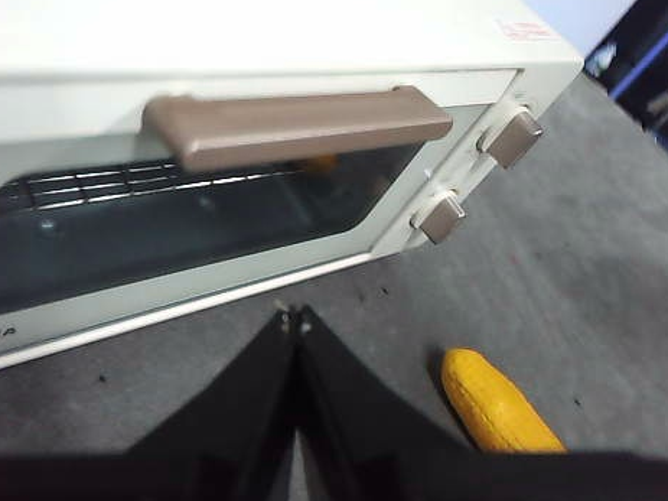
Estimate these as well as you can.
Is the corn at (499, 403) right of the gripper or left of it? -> right
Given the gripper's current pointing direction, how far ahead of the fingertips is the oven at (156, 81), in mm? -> 94 millimeters
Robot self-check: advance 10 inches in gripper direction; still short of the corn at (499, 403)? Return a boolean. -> false
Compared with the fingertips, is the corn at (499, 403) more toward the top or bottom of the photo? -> bottom
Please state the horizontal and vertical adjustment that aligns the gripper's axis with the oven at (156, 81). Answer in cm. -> left 4.4 centimeters, then up 3.2 centimeters
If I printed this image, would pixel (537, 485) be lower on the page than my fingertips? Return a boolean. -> true
